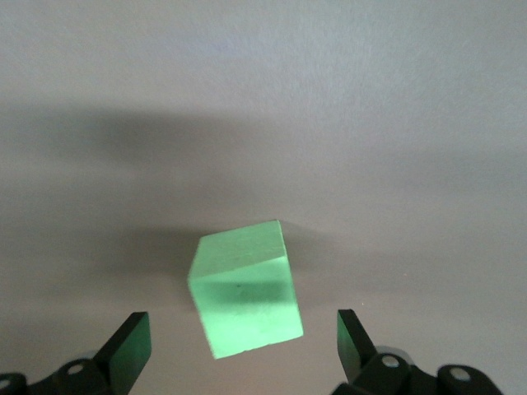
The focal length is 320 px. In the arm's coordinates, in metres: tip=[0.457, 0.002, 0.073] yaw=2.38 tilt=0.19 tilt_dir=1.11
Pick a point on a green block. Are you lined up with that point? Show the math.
Green block: pixel (240, 280)
Going straight down, the gripper lands at: (244, 283)
Offset right in the image ≈ -0.001 m
Offset up in the image ≈ 0.001 m
Image right, in the arm's axes = (cos(yaw), sin(yaw)) = (cos(2.38), sin(2.38)) = (-0.724, 0.690)
Image up, in the arm's axes = (-sin(yaw), cos(yaw)) = (-0.690, -0.724)
Move = offset right · image right + offset up · image up = -0.001 · (-0.724, 0.690) + 0.001 · (-0.690, -0.724) = (0.000, -0.001) m
Goal = tip + move = (0.457, 0.002) + (0.000, -0.001) = (0.457, 0.001) m
Distance to move = √(0.000² + (-0.001)²) = 0.001 m
Lined up (within 0.02 m)? 0.001 < 0.02, so yes
